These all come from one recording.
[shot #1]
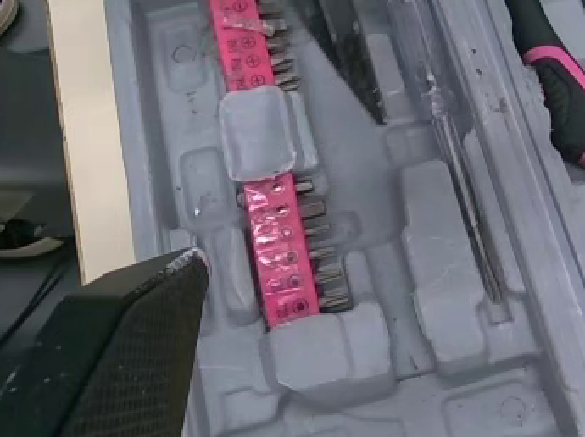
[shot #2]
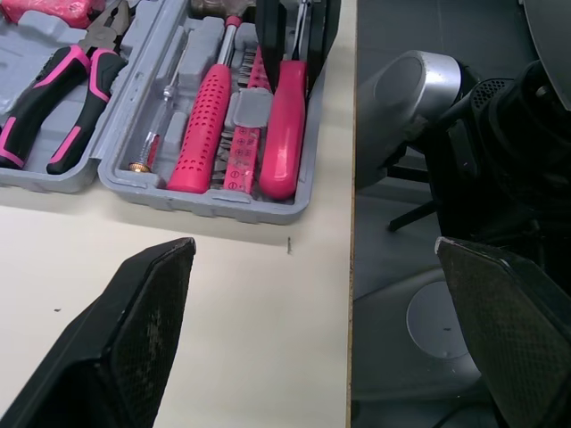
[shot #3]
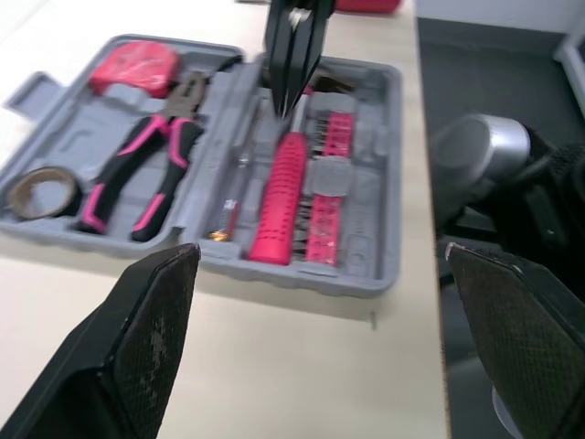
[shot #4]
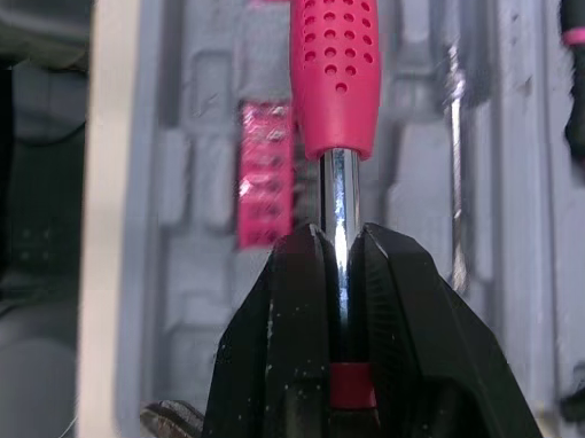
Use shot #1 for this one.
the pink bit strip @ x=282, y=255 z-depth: 20.0 cm
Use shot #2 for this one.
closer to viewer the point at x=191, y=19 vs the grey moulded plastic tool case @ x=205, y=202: The grey moulded plastic tool case @ x=205, y=202
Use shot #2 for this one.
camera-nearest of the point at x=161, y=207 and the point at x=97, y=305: The point at x=97, y=305
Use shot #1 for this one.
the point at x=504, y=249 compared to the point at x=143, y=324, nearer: The point at x=143, y=324
